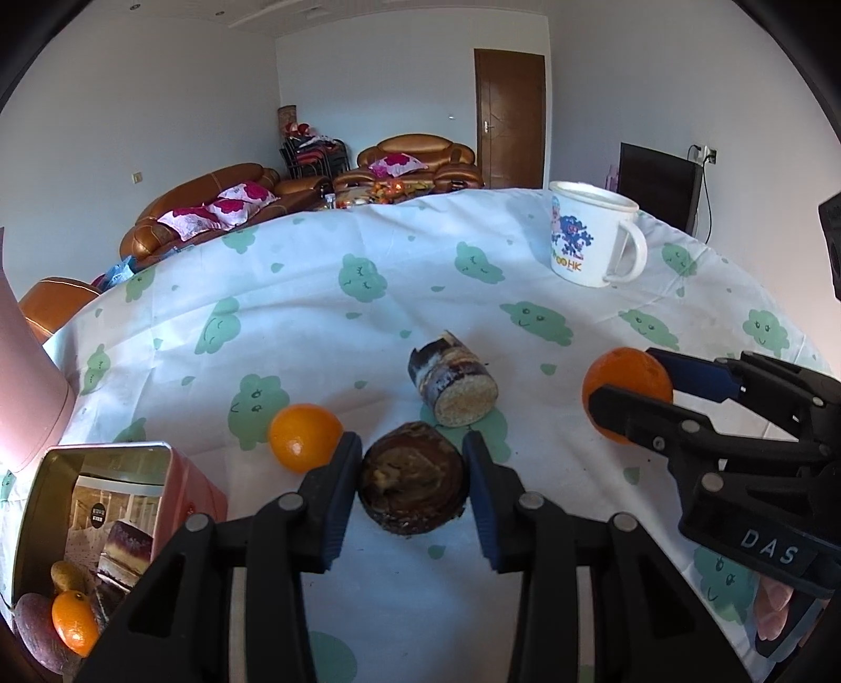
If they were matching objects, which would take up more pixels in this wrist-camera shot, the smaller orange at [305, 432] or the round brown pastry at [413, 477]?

the round brown pastry

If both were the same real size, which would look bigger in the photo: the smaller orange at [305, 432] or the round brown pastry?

the round brown pastry

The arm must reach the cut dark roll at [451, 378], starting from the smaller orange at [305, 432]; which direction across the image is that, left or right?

right

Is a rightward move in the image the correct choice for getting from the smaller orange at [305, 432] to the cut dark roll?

yes

